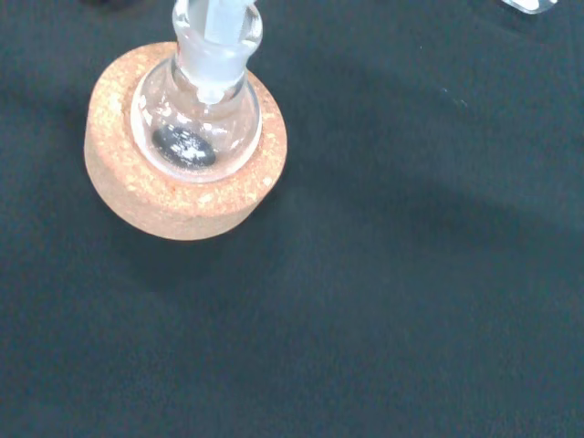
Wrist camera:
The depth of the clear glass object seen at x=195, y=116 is 0.20 metres.
